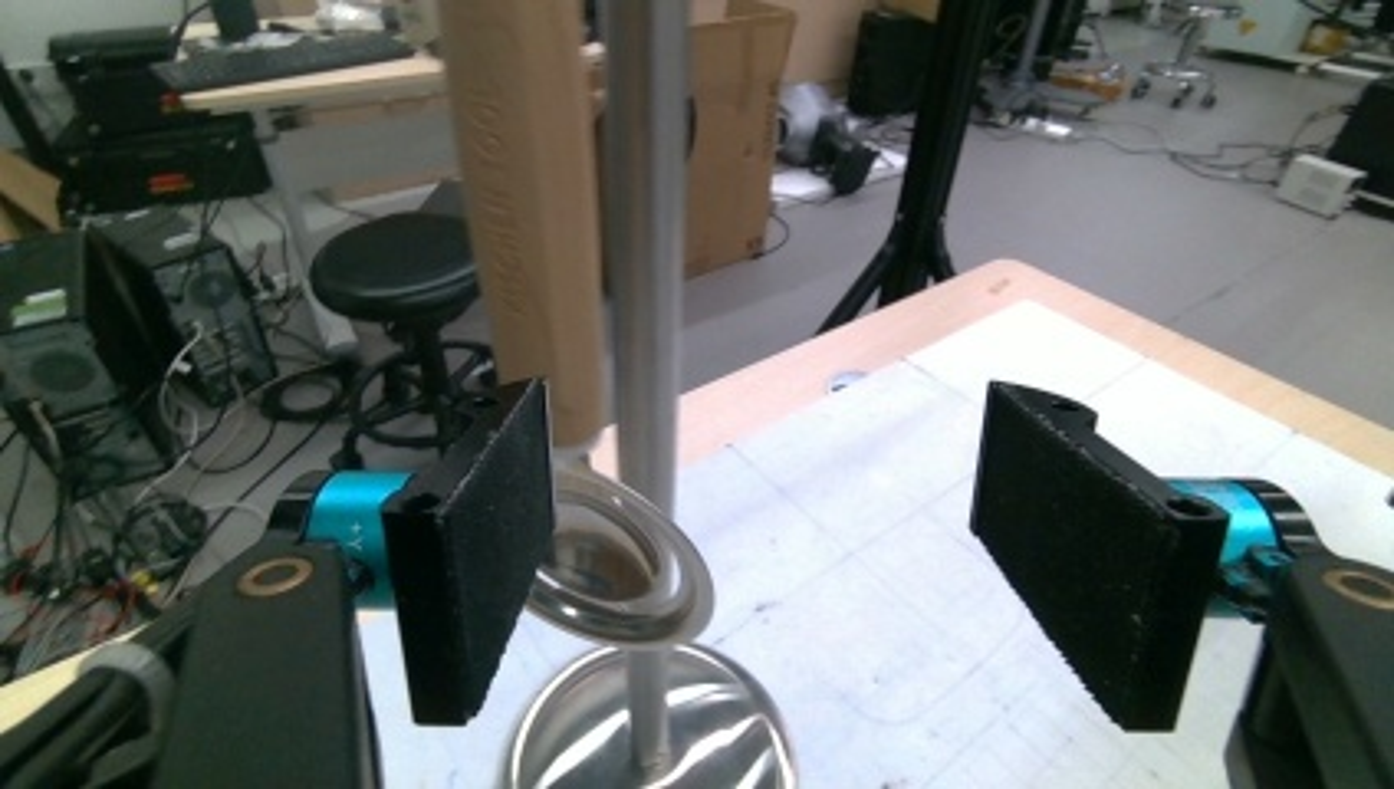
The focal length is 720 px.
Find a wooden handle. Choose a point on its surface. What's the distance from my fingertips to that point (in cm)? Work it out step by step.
Where the fingertips would meet: pixel (758, 441), depth: about 11.4 cm
Wooden handle: pixel (514, 73), depth: about 11.2 cm
Forward = object depth - fingertip depth = 11.2 - 11.4 = -0.2 cm
Right of the fingertips: about -3.8 cm
Down from the fingertips: about -5.8 cm
Distance = sqrt(forward^2 + right^2 + down^2) = sqrt((-0.2)^2 + (-3.8)^2 + (-5.8)^2) = 6.9 cm
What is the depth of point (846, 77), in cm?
323.5
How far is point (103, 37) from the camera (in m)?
2.129
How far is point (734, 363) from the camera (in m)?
1.754
